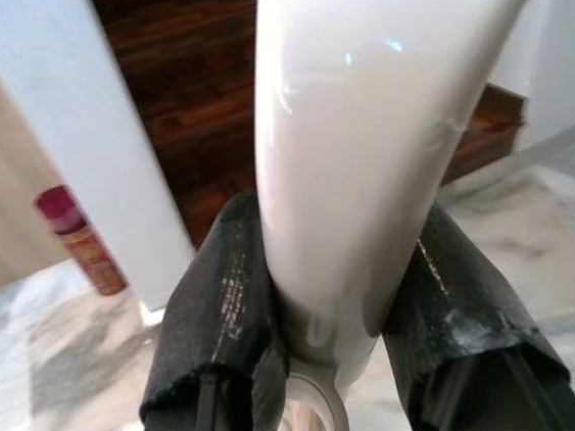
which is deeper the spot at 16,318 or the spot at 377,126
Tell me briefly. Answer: My answer is the spot at 16,318.
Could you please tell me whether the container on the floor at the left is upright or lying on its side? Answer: Upright
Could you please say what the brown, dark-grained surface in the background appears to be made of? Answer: Wood
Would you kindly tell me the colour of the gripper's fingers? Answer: The gripper's fingers are black.
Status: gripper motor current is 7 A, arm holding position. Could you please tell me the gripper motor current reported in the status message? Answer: 7 A
